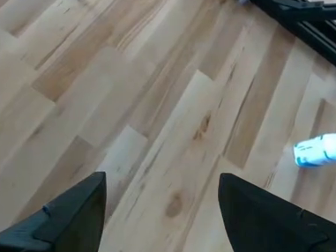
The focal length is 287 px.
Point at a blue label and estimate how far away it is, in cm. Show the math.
Location: (330, 148)
Endpoints: (328, 133), (332, 162)
Size in pixels = √((332 − 328)² + (162 − 133)²) = 29 px
Real size ≈ 4.0 cm
Distance from the camera = focal length × real size ÷ size in pixels = 287 × 4.0 ÷ 29 = 39.6 cm
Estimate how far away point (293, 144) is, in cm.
45.0
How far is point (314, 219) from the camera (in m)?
0.069
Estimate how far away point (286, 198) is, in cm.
41.7
